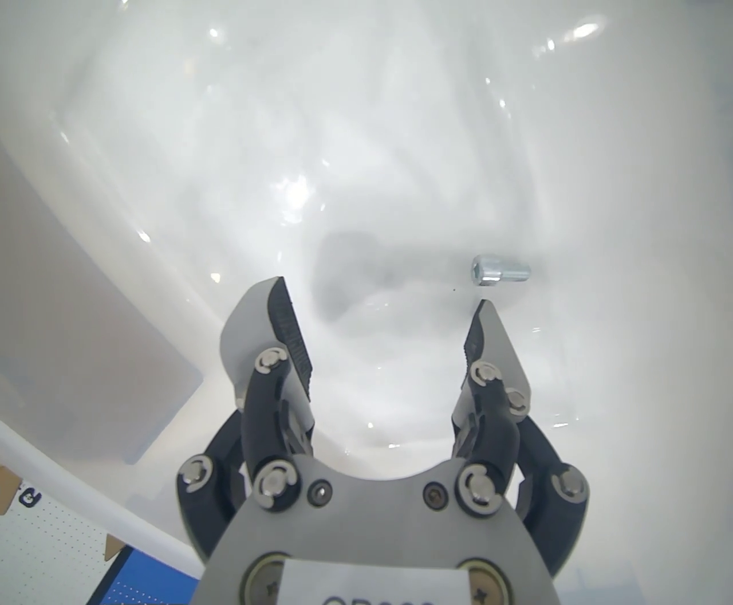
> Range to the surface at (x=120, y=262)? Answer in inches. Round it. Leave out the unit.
6
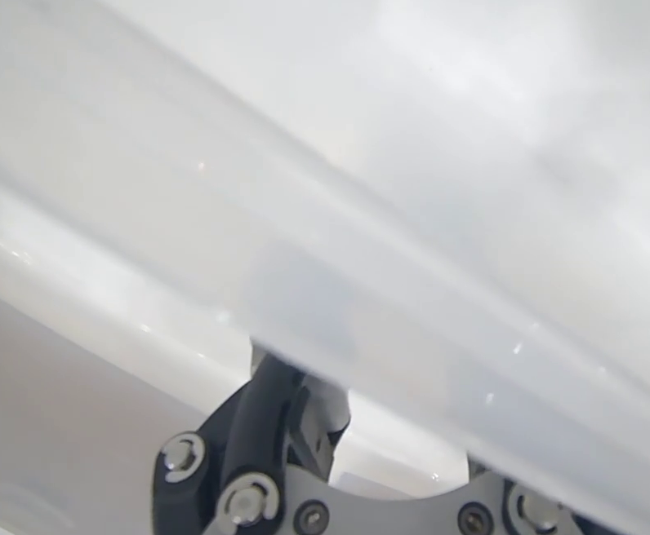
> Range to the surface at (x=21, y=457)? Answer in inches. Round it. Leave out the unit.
7
